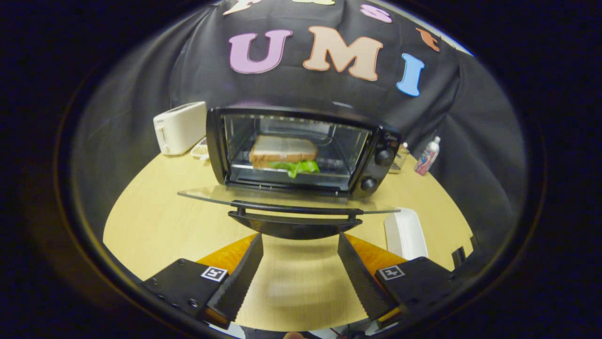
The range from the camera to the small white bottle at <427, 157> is 467 mm.
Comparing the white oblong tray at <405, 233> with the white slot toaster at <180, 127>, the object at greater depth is the white slot toaster.
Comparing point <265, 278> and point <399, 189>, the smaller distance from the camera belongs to point <265, 278>.
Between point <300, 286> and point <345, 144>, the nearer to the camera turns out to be point <300, 286>.
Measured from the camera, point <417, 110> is 620 mm away.
